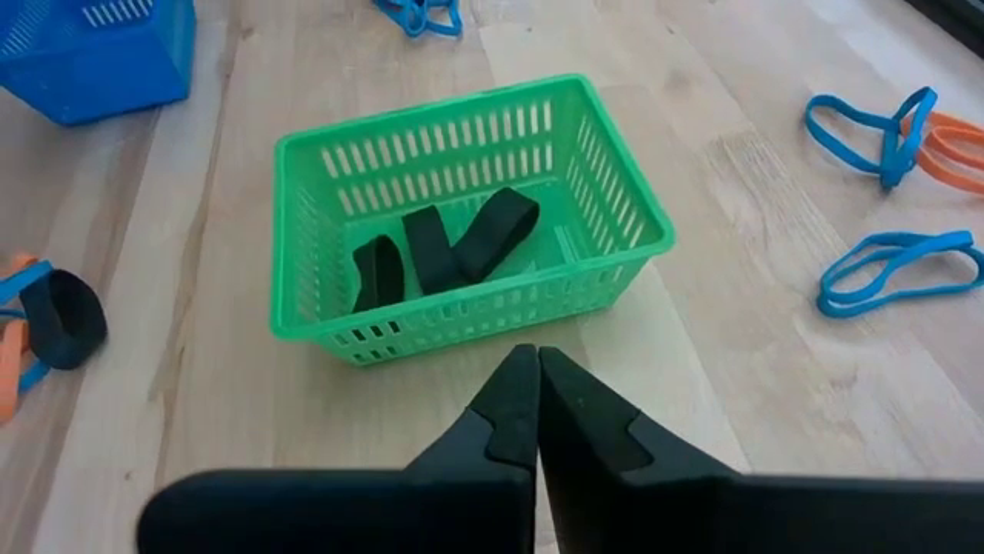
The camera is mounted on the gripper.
Would a gripper entering from the left border of the photo reach the short orange stretch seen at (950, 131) sooner than one entering from the right border?
no
Imagine wiping the image blank with a sideways stroke beginning at the right border. Does the short orange stretch vanish ahead of the centre point?
yes
